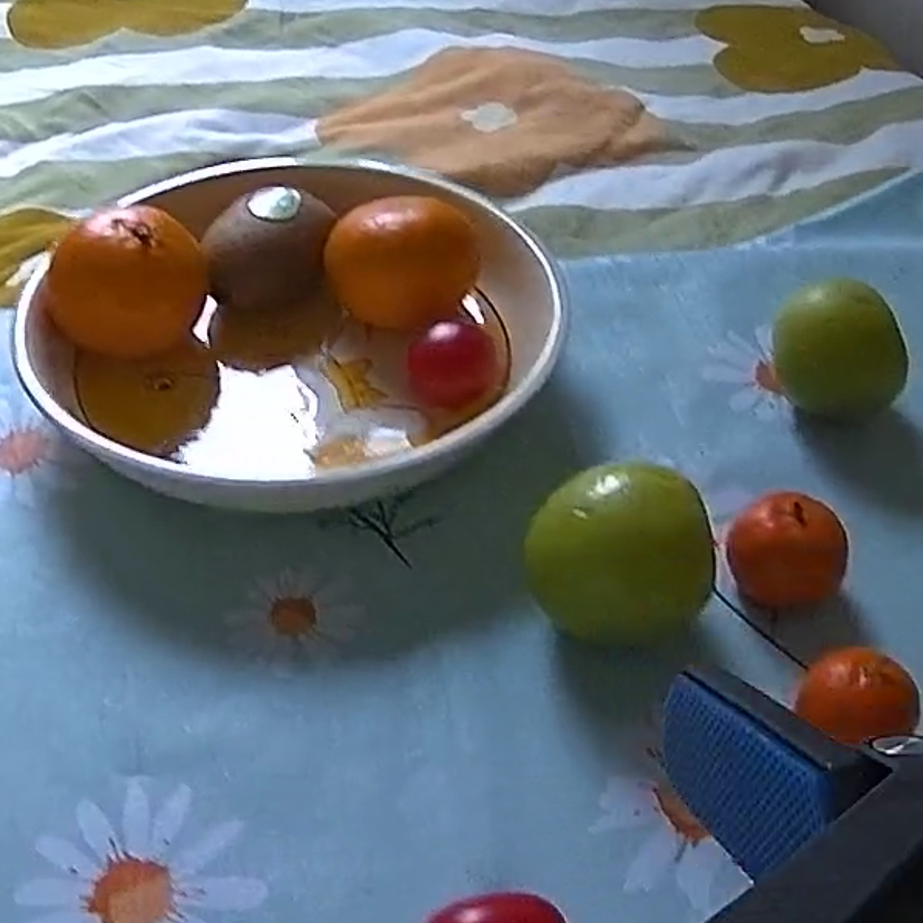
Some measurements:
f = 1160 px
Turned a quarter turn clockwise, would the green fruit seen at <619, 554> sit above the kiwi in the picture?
no
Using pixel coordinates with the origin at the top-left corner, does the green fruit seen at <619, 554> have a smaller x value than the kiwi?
no
